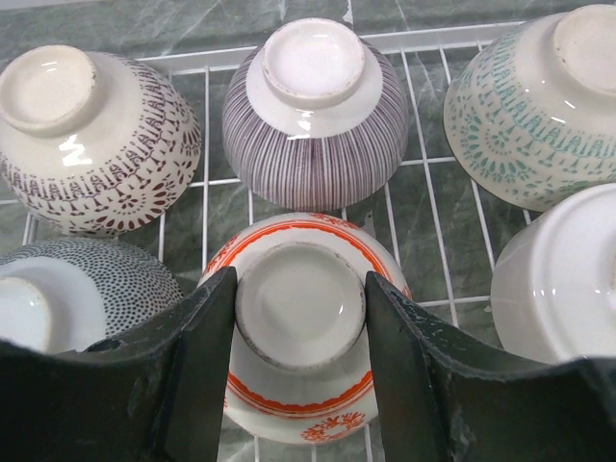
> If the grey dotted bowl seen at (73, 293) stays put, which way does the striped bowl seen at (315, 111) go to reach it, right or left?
left
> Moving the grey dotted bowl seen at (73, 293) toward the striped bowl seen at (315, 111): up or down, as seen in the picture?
up
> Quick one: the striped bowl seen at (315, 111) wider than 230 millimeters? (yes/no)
no
